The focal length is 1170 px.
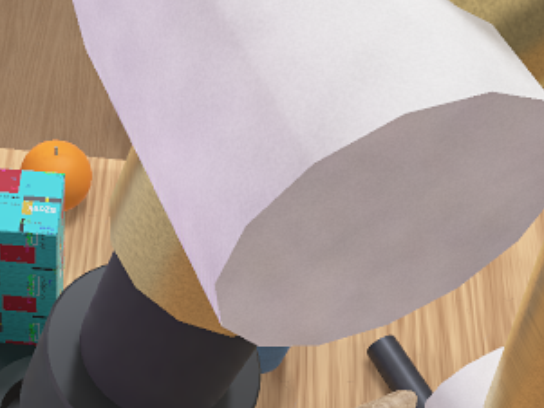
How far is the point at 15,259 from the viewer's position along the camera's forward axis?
84.5cm

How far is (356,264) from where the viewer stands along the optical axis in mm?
297

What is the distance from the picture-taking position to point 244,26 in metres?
0.274

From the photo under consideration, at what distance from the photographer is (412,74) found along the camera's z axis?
0.260 meters

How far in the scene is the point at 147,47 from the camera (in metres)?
0.292

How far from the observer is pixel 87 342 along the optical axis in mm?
403

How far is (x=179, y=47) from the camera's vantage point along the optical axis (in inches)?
11.18

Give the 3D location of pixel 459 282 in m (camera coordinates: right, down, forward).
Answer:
(0.051, 0.022, 0.330)

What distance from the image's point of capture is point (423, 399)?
93.8 cm

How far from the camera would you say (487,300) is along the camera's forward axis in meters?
1.041
